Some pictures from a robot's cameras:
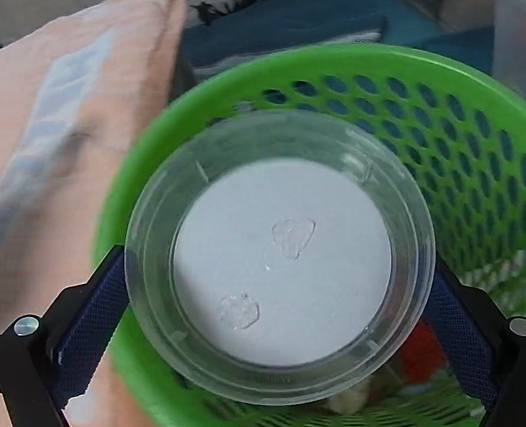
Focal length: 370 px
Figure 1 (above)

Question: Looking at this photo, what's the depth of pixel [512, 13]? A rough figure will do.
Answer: 37cm.

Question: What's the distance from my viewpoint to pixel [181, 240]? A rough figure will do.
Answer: 12cm.

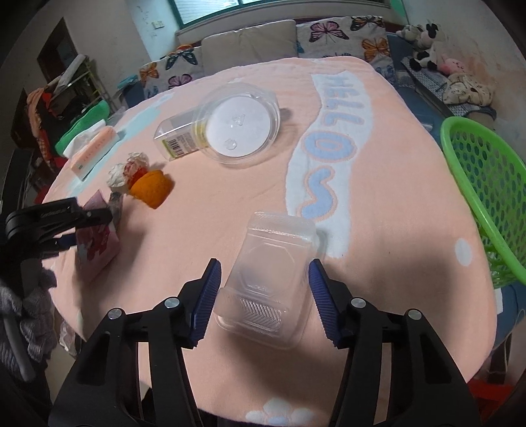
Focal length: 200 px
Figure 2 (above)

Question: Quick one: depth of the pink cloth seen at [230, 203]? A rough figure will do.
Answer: 18cm.

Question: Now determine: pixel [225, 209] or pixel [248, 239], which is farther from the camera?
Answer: Pixel [225, 209].

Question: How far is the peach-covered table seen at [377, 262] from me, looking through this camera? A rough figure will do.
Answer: 12cm.

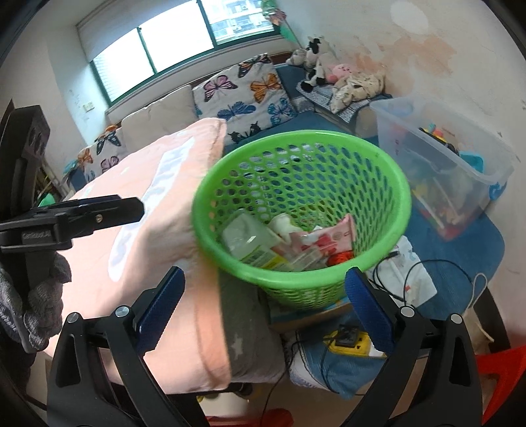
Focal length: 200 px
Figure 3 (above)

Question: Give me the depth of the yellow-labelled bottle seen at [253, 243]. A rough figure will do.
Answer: 22cm.

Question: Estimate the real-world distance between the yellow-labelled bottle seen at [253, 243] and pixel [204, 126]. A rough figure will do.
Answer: 45cm.

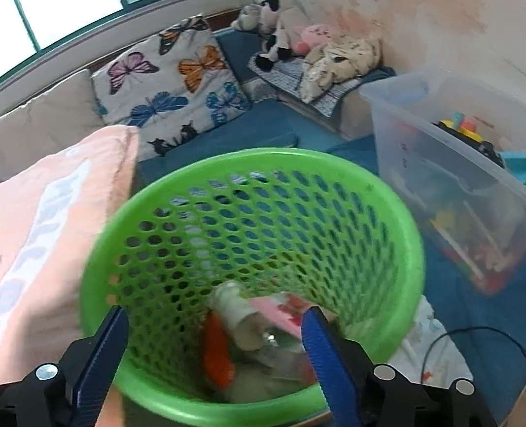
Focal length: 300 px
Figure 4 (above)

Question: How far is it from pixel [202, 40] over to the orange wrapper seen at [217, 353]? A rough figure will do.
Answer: 120cm.

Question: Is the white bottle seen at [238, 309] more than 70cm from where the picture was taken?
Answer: No.

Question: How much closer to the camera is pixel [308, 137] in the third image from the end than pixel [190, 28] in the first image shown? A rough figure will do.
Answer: 77cm.

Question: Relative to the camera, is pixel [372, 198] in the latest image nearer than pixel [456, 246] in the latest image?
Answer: Yes.

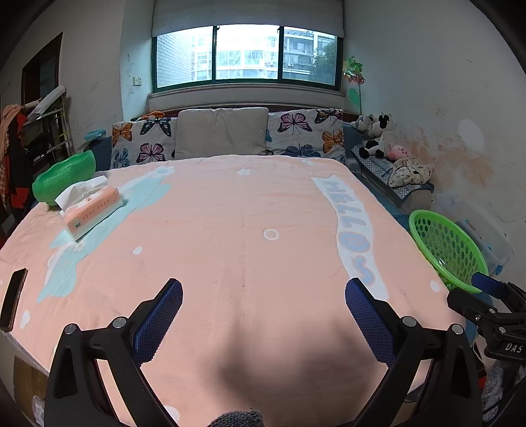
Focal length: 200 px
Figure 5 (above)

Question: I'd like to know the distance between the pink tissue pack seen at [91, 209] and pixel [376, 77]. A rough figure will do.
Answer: 194cm.

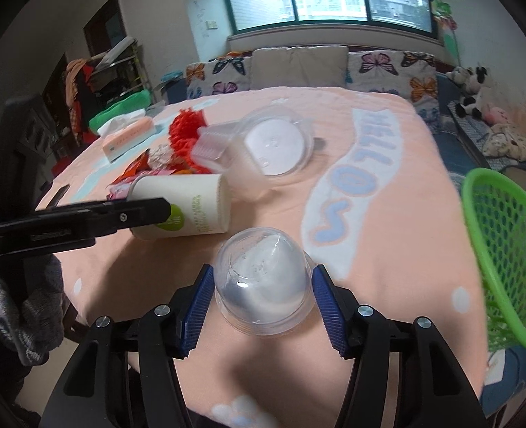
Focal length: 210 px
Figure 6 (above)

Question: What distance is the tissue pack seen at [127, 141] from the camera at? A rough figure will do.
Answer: 45cm.

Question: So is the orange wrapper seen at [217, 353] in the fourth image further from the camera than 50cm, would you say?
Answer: No.

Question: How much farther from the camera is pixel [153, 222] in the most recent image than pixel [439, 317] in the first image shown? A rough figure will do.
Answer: 4cm.

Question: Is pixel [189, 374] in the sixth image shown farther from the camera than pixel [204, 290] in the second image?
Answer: Yes.

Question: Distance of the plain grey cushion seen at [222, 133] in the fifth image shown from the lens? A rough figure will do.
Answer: 115cm.

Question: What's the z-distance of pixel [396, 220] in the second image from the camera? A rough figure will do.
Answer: 14cm.

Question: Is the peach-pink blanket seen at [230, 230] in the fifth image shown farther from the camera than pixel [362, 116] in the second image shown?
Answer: Yes.

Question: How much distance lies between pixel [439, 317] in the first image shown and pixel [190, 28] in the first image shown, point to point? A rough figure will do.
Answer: 110cm.

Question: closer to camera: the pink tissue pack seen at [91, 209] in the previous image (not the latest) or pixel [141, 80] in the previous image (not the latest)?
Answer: The pink tissue pack seen at [91, 209] in the previous image (not the latest).

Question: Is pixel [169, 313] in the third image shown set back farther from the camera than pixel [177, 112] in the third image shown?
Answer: No.

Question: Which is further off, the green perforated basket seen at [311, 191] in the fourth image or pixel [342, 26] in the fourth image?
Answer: Pixel [342, 26] in the fourth image.

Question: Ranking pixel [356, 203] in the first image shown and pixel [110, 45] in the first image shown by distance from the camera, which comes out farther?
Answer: Pixel [110, 45] in the first image shown.

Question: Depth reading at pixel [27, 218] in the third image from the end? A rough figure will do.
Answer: 36cm.

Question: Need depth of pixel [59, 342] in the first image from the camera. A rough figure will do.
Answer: 7cm.

